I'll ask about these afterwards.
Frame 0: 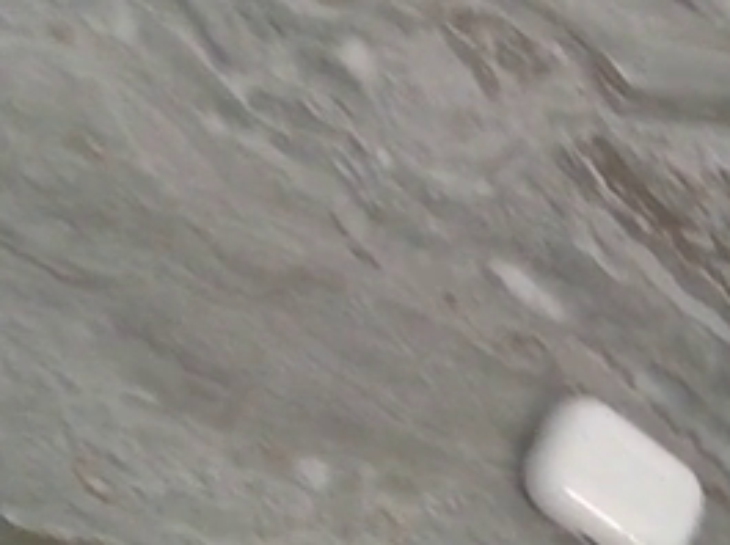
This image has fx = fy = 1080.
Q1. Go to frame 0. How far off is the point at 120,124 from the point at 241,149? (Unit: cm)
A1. 4.1 cm

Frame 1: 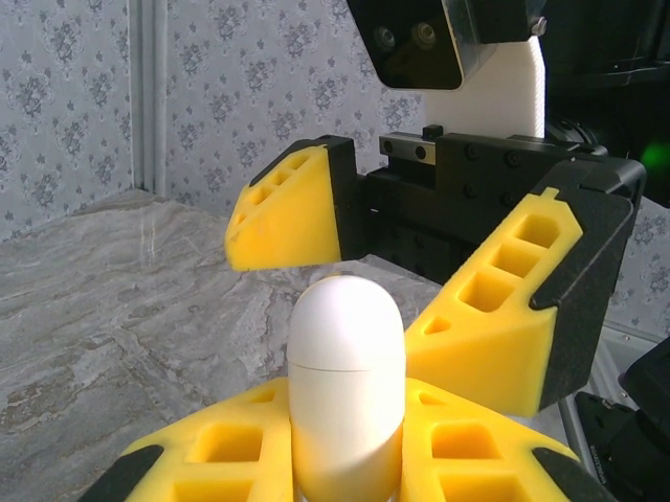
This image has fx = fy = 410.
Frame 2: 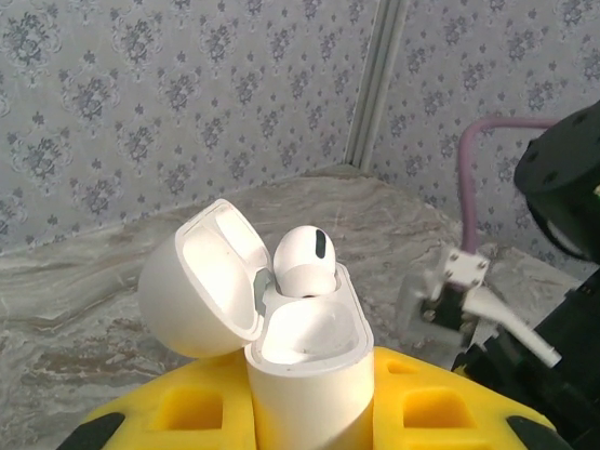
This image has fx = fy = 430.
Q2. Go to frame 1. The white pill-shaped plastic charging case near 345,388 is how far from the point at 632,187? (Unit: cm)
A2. They're about 10.0 cm apart.

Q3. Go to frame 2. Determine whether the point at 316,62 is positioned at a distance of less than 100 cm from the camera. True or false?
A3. true

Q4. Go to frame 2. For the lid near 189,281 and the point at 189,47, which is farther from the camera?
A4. I think the point at 189,47.

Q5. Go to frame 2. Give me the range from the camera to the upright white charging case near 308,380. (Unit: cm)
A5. I'd estimate 6.1 cm.

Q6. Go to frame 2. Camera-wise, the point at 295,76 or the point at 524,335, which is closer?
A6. That's the point at 524,335.

